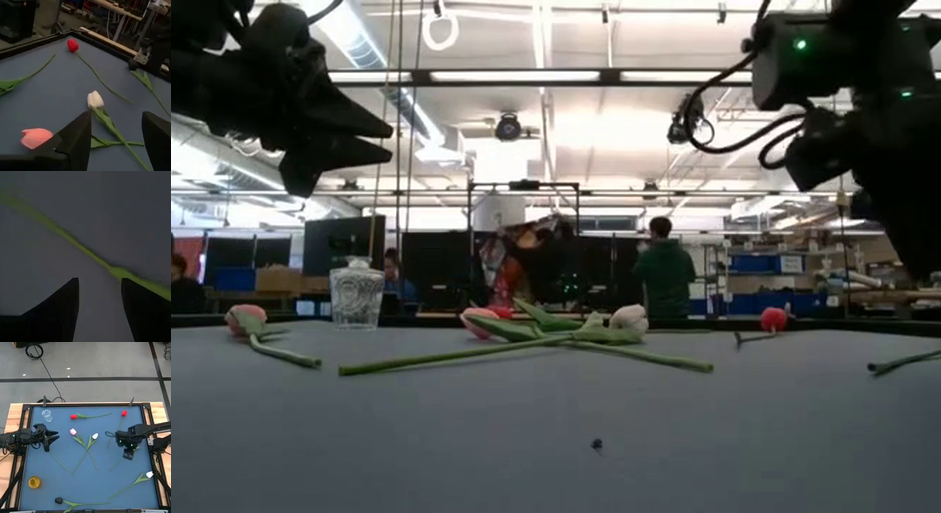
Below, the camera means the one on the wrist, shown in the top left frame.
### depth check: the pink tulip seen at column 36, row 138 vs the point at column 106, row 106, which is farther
the point at column 106, row 106

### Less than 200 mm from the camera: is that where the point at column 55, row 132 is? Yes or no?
no

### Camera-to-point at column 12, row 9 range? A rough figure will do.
2240 mm

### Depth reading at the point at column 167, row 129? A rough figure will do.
75 mm

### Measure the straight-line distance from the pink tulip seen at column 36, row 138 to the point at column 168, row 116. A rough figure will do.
359 mm

